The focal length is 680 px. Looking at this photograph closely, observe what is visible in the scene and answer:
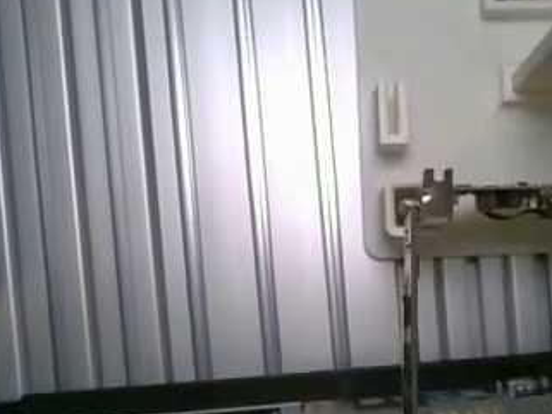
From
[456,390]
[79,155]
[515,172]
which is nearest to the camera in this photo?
[456,390]

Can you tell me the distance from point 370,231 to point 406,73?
0.298 feet

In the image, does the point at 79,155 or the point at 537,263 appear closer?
the point at 537,263

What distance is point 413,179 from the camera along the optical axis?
378mm

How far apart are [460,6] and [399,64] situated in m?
0.05

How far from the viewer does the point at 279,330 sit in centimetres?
38.2

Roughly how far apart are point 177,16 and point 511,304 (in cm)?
25.1

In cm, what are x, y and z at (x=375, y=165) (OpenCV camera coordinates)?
(5.6, -2.3, 38.3)

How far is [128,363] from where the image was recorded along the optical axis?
38.5 centimetres

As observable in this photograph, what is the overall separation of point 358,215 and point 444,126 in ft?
0.23

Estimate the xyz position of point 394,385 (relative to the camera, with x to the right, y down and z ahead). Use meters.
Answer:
(0.064, 0.097, 0.354)

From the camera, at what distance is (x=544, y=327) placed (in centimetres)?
37.0

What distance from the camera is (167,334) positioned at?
1.264 ft

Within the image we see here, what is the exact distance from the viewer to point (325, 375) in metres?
0.36

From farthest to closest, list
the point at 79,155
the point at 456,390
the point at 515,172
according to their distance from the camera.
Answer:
the point at 79,155 > the point at 515,172 > the point at 456,390

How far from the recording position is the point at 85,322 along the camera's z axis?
38.9 cm

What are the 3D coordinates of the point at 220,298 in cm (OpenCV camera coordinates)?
(-3.0, 5.2, 38.6)

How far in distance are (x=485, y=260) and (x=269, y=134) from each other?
5.65 inches

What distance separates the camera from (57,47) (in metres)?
0.41

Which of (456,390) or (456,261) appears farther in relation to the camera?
(456,261)

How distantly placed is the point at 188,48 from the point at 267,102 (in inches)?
2.11

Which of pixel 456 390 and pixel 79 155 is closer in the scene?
pixel 456 390

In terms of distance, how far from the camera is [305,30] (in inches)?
15.78
